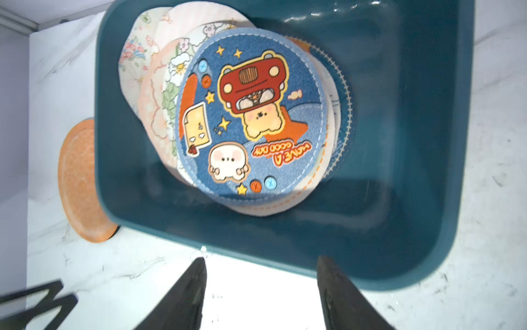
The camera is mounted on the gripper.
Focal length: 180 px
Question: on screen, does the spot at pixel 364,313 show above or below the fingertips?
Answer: below

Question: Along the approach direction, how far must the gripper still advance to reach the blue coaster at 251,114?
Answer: 0.132 m

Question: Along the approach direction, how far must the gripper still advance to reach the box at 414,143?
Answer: 0.080 m

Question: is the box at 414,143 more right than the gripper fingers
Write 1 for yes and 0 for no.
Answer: 1

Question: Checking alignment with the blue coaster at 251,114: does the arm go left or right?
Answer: left

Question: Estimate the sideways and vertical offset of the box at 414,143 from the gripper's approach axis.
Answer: right: 0.125 m, up: 0.033 m

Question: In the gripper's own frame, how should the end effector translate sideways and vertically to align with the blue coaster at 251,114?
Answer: left: 0.011 m, up: 0.043 m

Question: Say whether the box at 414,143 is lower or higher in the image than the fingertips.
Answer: higher

